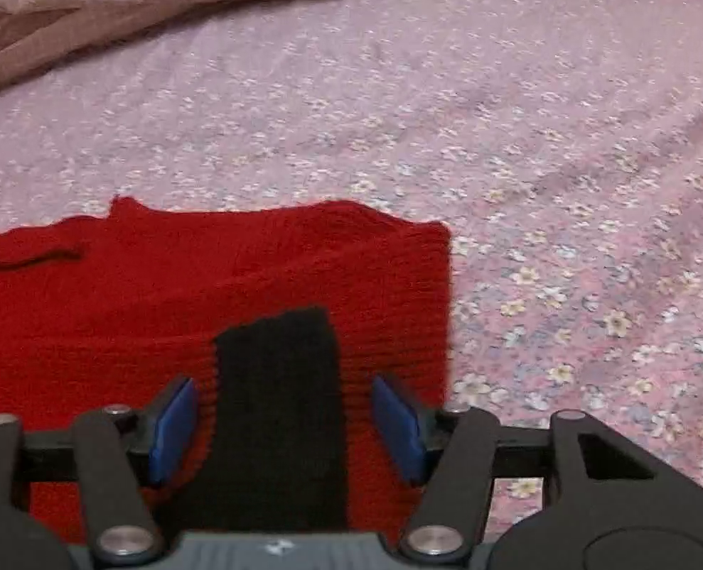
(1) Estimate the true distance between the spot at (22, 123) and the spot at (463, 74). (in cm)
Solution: 37.7 cm
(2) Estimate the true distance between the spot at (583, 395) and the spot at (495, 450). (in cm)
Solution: 9.6 cm
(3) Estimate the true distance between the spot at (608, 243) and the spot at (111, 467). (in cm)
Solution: 20.7 cm
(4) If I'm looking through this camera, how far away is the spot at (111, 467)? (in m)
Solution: 0.071 m
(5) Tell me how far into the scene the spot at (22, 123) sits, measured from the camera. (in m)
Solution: 0.393 m
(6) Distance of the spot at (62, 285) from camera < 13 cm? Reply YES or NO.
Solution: NO
